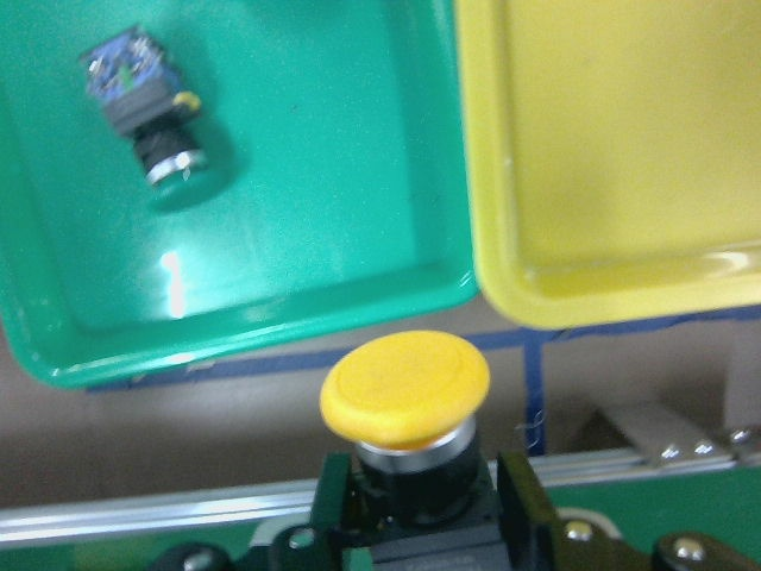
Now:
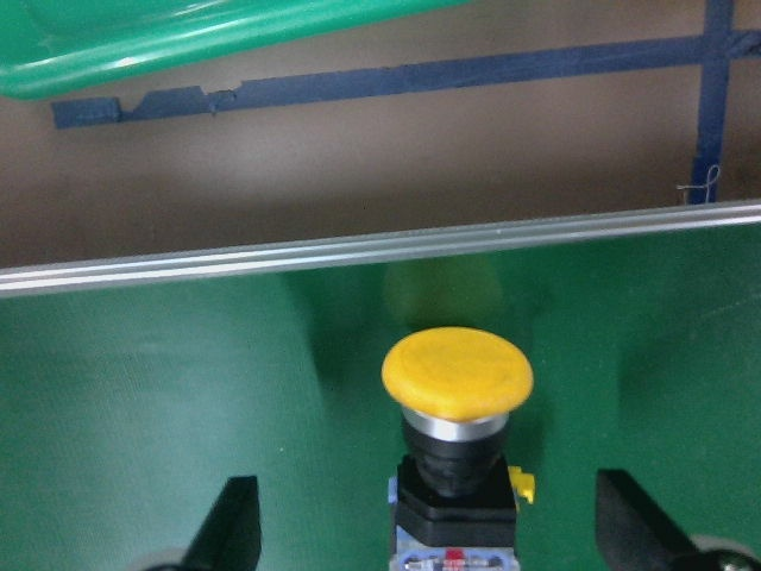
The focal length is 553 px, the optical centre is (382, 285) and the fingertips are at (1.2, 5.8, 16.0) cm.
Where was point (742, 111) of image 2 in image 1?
[554, 376]
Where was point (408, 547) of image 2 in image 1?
out of view
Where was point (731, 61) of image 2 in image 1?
[541, 345]
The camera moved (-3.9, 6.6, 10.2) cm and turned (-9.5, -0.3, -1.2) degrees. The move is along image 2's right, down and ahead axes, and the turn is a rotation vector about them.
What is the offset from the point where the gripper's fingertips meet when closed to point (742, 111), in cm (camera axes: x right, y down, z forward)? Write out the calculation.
Same point in image 1: (554, 376)
Lens distortion: small
Corrected for the turn = (554, 376) rotated by (9.5, 0.3, 1.2) degrees = (554, 287)
Disparity in x = 554 - 742 = -188 px
Pixels from centre = 554 - 382 = 172 px
Depth = (focal length * move right - pixels from centre * move ahead) / disparity = (553 * (-3.9) - 172 * 10.2) / (-188) = (-2156.7 - 1754.4) / (-188) = -3911.1 / (-188) = 20.8 cm
Right of the camera = (x - centre x) * depth / focal length = (742 - 382) * 20.8 / 553 = 13.5 cm
Down from the camera = (y - centre y) * depth / focal length = (111 - 285) * 20.8 / 553 = -6.5 cm
Offset = (right, down, depth) - fingertips = (13.5, -6.5, 20.8) - (1.2, 5.8, 16.0) = (12.3, -12.3, 4.8) cm
Between the fingers? no
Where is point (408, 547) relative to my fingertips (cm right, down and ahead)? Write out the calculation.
Same point in image 1: out of view, so can't triangulate
Depth ~ 15.8 cm
Right of the camera = (x - centre x) * depth / focal length = (408 - 382) * 15.8 / 553 = 0.7 cm
Down from the camera = (y - centre y) * depth / focal length = (547 - 285) * 15.8 / 553 = 7.5 cm
Offset = (right, down, depth) - fingertips = (0.7, 7.5, 15.8) - (1.2, 5.8, 16.0) = (-0.5, 1.7, -0.2) cm
Between the fingers? maybe
